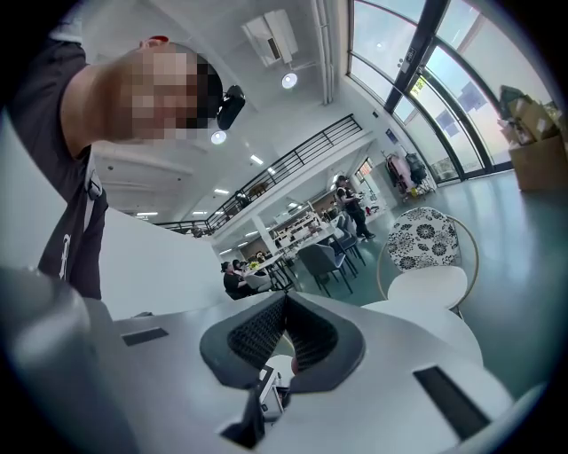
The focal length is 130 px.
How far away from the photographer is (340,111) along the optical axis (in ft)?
12.137

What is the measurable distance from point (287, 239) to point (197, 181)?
496.1 centimetres

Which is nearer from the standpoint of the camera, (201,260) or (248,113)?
(201,260)

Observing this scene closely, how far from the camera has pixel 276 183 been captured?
4536mm

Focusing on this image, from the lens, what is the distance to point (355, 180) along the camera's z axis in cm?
679.6

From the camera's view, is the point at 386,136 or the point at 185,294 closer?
the point at 185,294

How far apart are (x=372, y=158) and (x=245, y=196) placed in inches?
203.29

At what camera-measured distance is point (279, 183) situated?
430.5 centimetres

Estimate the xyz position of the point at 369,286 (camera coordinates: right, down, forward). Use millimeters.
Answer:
(976, 688, 1319)

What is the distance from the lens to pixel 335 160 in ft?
12.379

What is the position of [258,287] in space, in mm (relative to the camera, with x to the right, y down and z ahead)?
(-422, 985, 2047)

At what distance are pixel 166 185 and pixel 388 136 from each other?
8555mm

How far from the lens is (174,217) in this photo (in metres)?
6.295

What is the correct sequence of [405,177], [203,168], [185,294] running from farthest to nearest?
[203,168] → [405,177] → [185,294]

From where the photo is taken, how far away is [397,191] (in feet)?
11.289

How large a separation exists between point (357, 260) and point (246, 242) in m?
6.359

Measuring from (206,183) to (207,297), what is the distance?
200.92 inches

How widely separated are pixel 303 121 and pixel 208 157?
13.438 feet

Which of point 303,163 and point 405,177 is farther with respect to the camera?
point 303,163

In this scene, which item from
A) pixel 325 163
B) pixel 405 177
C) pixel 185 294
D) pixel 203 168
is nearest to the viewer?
pixel 185 294

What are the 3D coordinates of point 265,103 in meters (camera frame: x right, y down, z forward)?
(-0.693, -4.544, 3.847)

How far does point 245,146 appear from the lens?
190.32 inches

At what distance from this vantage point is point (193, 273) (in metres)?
2.533
